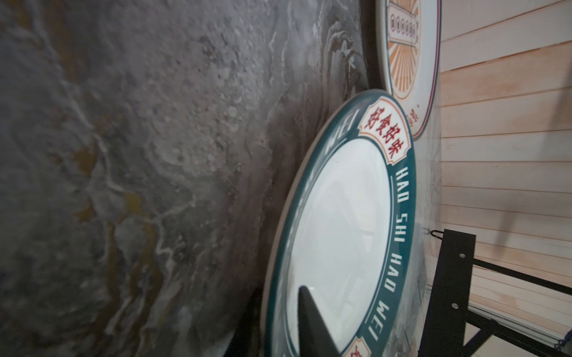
Can you tell me which is farther away, the point at (429, 14) or the teal-rimmed plate at pixel (337, 216)?

The point at (429, 14)

Identify whichever of the point at (220, 167) and the point at (334, 245) lies farther from the camera.

The point at (334, 245)

What distance separates the point at (444, 200) from the camera?

0.547 metres

what depth is the point at (141, 44) at

0.057 metres

i need the depth for the point at (270, 281)

0.073 metres

Tell me how far into the scene the point at (328, 49) sits, measured from the camera.

0.117 metres

